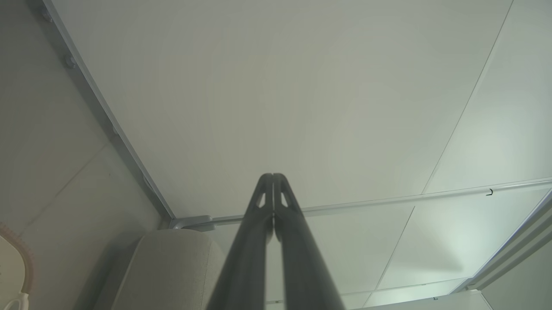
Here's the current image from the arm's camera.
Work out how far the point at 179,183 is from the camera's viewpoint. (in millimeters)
773 millimeters
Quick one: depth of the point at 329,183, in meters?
0.77 meters
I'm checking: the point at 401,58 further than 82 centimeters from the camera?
no
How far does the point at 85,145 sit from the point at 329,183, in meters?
0.78 meters
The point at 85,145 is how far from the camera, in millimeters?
587 millimeters
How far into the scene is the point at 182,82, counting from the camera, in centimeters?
59 centimeters
